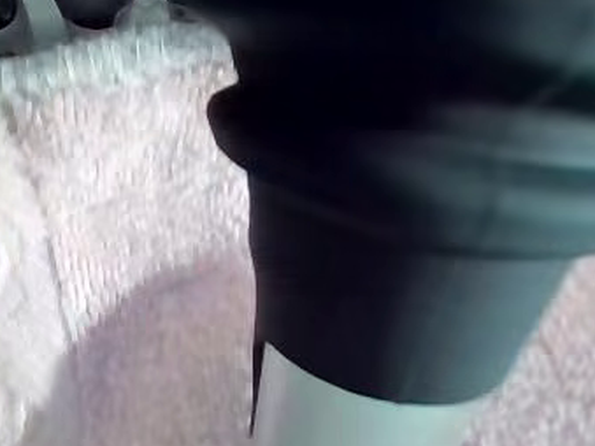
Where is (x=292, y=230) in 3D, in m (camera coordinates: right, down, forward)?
(-0.001, 0.001, 0.064)

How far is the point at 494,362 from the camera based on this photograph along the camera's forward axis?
7.0 cm

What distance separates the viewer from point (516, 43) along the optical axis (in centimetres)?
5.2

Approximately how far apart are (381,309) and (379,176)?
16 mm

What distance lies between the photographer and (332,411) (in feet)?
0.227

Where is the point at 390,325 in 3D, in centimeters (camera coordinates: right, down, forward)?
(1.0, 1.2, 6.3)

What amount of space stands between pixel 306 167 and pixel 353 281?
0.55 inches

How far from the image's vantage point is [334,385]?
0.222ft

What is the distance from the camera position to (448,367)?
0.217 feet

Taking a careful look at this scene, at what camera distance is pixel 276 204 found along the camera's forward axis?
0.064 metres

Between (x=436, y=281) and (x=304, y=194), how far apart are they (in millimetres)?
17

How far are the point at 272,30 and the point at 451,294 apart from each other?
3.5 cm

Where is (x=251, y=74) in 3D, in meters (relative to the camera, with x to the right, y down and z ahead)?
(-0.006, -0.018, 0.064)

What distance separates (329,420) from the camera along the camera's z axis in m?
0.070

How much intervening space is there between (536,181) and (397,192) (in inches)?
0.55

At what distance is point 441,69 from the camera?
5.2 cm

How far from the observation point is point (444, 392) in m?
0.068

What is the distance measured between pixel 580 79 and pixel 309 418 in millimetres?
50
